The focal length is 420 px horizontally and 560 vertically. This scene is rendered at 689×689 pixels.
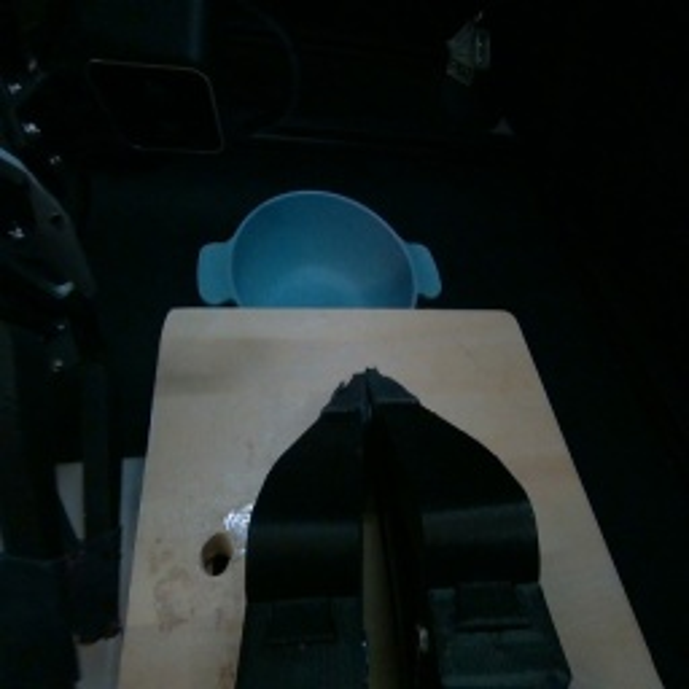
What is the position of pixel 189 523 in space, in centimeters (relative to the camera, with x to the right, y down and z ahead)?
(-4.9, 4.3, 13.3)

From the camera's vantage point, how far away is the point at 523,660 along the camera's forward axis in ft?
0.212

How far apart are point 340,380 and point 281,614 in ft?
0.341

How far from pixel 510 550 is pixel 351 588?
2.7 cm

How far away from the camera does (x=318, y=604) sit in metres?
0.072

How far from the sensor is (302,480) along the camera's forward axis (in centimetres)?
8.3

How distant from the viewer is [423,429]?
0.099 m

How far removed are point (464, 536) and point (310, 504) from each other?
27 millimetres

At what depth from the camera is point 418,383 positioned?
177 millimetres

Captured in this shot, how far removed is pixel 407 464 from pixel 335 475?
0.015 m

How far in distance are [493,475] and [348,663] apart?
0.122ft

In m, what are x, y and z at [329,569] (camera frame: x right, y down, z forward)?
(-0.002, 0.029, 0.071)

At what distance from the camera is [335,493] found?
7.9cm

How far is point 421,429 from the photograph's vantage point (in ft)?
0.327

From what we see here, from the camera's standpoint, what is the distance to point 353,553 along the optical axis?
0.071 meters

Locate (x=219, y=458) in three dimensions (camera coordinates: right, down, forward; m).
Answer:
(-0.043, 0.030, 0.146)

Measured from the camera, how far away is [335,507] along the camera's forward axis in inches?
3.00
